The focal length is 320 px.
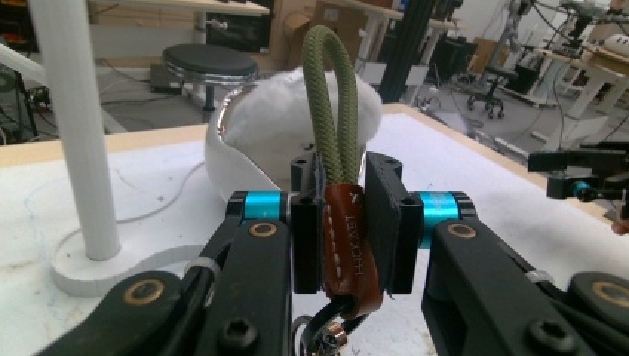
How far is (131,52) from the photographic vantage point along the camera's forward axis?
1701mm

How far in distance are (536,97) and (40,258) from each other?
15.292 ft

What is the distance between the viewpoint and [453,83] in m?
3.81

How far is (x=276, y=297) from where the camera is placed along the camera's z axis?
0.179 feet

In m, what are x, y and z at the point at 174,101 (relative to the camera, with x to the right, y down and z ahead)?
(-0.864, -0.471, 1.975)

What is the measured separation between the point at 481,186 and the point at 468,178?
2.2 centimetres

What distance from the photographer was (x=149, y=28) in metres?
1.70

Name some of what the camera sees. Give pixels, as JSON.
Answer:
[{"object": "strap", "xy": [331, 111]}]

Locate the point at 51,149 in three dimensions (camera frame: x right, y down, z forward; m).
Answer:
(-0.285, -0.031, 0.346)

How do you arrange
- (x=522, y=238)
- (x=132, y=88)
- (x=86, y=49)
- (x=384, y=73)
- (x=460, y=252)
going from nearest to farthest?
(x=460, y=252)
(x=86, y=49)
(x=522, y=238)
(x=384, y=73)
(x=132, y=88)

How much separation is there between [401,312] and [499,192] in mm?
309

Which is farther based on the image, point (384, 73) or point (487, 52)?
point (487, 52)

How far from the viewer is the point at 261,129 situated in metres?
0.22

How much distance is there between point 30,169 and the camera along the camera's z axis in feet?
0.96

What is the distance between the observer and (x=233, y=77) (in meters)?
1.07

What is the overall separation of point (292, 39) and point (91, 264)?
280.7cm

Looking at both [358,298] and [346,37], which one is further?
[346,37]

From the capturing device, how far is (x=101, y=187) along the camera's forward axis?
0.20m
